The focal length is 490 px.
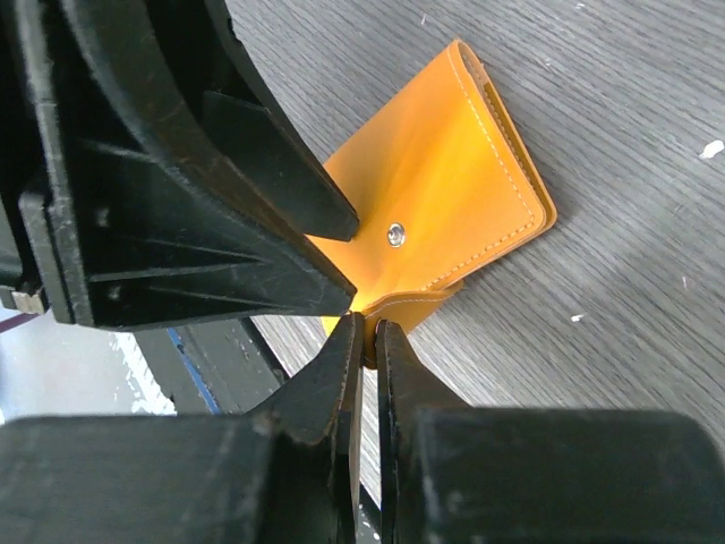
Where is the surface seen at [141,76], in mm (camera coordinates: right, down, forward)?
(-43, -38, 96)

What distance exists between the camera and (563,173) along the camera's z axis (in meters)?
0.159

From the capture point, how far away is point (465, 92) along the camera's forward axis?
158mm

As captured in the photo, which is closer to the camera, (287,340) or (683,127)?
(683,127)

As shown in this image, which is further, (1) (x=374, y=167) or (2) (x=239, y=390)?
(2) (x=239, y=390)

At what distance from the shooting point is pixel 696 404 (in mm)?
137

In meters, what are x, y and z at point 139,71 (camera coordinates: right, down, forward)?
(-0.043, -0.039, 0.095)

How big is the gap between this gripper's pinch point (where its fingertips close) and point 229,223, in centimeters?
5.1

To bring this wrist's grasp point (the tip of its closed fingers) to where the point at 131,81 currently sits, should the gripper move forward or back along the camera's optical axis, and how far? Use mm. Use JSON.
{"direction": "back", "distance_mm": 57}

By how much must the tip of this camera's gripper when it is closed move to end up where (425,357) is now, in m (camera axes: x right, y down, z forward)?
(0.024, 0.018, 0.050)

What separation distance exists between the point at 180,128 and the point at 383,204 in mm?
88

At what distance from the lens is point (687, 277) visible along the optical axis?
0.451 ft

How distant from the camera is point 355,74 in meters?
0.216

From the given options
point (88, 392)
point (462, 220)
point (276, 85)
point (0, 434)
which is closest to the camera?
point (0, 434)

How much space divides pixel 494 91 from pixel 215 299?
0.118 metres

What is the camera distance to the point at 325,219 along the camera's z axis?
0.186 meters

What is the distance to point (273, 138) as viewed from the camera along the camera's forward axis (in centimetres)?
16.0

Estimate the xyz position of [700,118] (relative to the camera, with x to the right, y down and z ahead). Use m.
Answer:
(0.095, -0.043, 0.133)

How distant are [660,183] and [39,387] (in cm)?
59.5

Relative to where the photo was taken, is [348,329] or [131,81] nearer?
[131,81]

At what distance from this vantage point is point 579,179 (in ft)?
0.511

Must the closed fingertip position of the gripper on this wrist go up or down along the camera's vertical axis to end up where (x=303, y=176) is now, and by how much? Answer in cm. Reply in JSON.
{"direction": "up", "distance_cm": 5.1}

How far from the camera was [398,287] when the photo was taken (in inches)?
6.95

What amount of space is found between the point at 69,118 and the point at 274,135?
0.228 ft

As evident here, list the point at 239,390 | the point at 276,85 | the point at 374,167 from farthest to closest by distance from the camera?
the point at 239,390
the point at 276,85
the point at 374,167

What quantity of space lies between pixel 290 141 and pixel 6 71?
0.078 metres

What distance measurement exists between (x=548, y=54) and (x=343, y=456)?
0.492 feet
